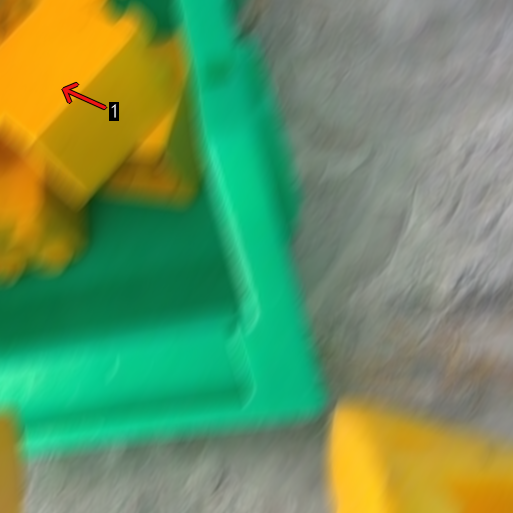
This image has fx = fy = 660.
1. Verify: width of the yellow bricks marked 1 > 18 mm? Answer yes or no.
yes
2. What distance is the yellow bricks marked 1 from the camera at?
157 mm
